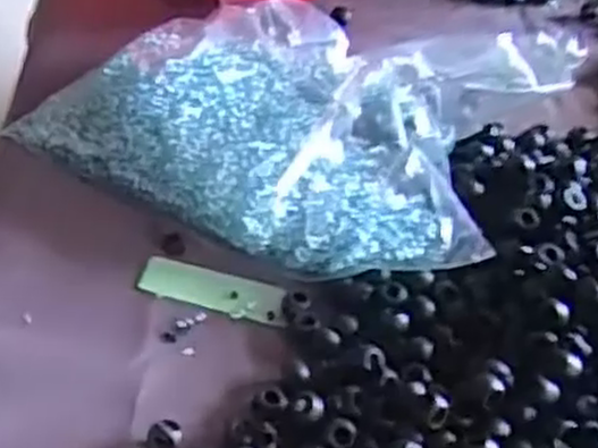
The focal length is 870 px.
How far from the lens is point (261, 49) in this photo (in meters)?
0.56

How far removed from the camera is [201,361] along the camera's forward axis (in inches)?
16.64

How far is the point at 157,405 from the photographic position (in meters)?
0.40

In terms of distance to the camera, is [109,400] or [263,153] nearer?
[109,400]

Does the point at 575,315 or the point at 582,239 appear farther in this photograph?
the point at 582,239

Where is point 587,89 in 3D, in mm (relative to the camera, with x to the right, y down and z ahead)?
(203, -95, 626)

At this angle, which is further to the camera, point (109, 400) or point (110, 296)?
point (110, 296)

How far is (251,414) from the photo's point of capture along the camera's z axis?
0.39 meters

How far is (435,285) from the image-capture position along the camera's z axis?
44.3cm

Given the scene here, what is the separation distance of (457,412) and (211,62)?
25.3 centimetres

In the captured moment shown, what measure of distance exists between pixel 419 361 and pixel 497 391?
4.3cm

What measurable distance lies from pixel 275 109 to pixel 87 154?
0.12 metres

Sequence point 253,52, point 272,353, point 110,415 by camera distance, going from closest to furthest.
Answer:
point 110,415 → point 272,353 → point 253,52

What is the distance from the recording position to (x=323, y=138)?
0.47 metres

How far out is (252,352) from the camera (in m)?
0.43

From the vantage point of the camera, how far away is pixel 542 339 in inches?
15.89

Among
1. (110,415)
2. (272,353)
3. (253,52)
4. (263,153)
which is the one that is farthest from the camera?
(253,52)

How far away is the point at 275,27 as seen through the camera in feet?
1.90

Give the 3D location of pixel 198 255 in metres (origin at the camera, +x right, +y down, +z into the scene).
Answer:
(-0.054, 0.017, 0.466)

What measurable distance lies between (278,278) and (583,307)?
0.491ft

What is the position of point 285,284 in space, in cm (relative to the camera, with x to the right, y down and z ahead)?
(-0.7, 3.1, 45.4)

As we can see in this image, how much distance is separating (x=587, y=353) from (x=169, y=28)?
315 millimetres

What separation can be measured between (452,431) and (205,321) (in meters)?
0.13
